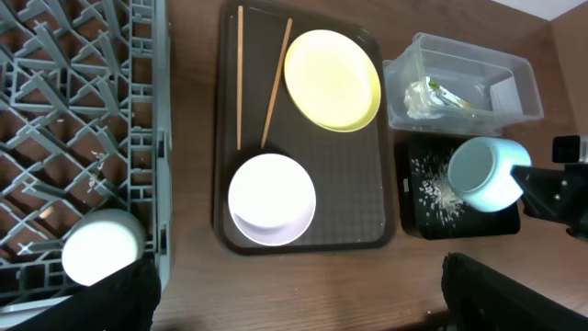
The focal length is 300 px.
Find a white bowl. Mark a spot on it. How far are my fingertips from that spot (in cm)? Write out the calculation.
Where the fingertips would meet: at (293, 271), depth ~ 9.5 cm
White bowl: at (272, 197), depth ~ 43.1 cm
Ahead = object depth - fingertip depth = 43.1 - 9.5 = 33.6 cm
Right of the fingertips ~ -3.4 cm
Down from the fingertips ~ 1.1 cm
Distance = sqrt(ahead**2 + right**2 + down**2) = sqrt(33.6**2 + (-3.4)**2 + 1.1**2) = 33.8 cm
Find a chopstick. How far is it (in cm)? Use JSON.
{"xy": [288, 26], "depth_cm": 50.7}
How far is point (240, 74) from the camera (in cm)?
45.7
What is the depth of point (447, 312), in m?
0.53
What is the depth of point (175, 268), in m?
0.38
